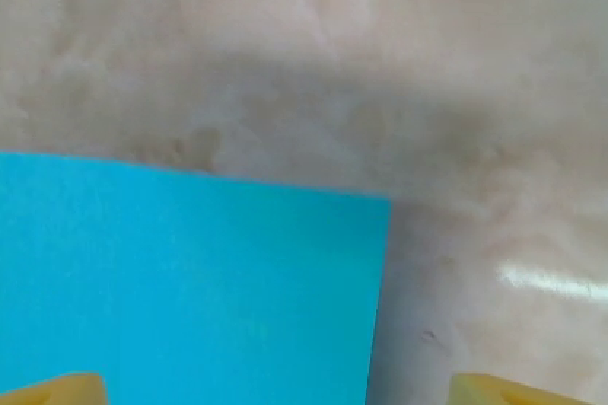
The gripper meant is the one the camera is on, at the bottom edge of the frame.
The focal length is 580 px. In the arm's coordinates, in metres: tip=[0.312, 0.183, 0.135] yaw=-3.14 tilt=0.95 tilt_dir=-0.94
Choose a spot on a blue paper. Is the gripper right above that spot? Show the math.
Blue paper: at (217, 297)
Where the gripper would land: (524, 367)
Error right in the image ≈ -0.069 m
Error up in the image ≈ 0.023 m
Image right, in the arm's axes = (cos(yaw), sin(yaw)) = (cos(-3.14), sin(-3.14)) = (-1.000, -0.002)
Image up, in the arm's axes = (-sin(yaw), cos(yaw)) = (0.002, -1.000)
Move = error right × image right + error up × image up = -0.069 × (-1.000, -0.002) + 0.023 × (0.002, -1.000) = (0.069, -0.023) m
Target = tip + move = (0.312, 0.183) + (0.069, -0.023) = (0.381, 0.160) m
Distance to move = √(0.069² + (-0.023)²) = 0.073 m
Lined up (within 0.02 m)? 0.073 ≥ 0.02, so no
